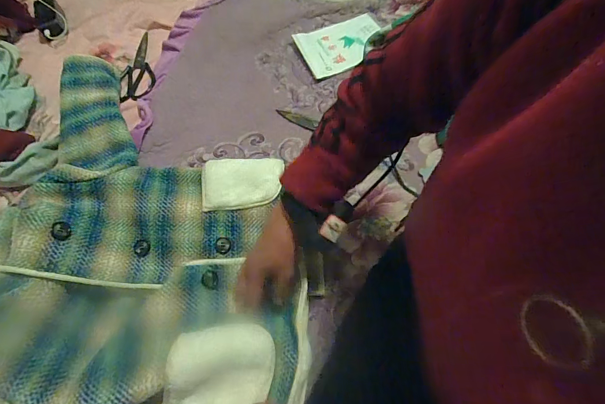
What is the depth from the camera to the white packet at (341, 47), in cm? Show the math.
Edges: (298, 52), (380, 28)
True size across the view ~ 18.3 cm
Apparent size = sqrt((380 - 298)**2 + (52 - 28)**2) = 85 px
Focal length ~ 320 px
Depth = focal length * true size / apparent size = 320 * 18.3 / 85 = 68.9 cm
